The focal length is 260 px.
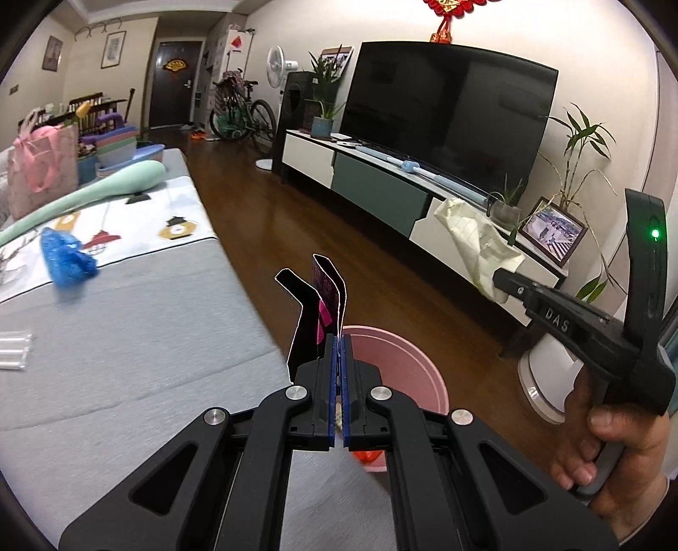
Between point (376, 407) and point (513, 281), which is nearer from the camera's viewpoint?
point (376, 407)

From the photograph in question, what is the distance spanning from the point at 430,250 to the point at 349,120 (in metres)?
0.935

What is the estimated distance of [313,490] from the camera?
12.3cm

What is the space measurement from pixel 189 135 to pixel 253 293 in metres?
3.873

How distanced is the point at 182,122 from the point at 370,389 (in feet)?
20.564

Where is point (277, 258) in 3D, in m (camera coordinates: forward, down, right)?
(1.073, -0.074, -0.259)

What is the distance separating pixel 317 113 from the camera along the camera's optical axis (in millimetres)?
1416

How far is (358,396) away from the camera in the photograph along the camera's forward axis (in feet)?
0.265

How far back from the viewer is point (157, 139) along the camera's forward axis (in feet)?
9.527

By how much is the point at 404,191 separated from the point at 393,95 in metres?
0.572

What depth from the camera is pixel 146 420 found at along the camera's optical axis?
0.125 meters

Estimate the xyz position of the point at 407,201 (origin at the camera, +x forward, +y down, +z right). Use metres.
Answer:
(1.012, -0.306, 0.280)

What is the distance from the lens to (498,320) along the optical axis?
1.039m

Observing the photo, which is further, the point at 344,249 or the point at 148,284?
the point at 344,249

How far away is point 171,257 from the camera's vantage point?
10.73 inches

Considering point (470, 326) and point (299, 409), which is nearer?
point (299, 409)

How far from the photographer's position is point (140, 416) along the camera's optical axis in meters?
0.126
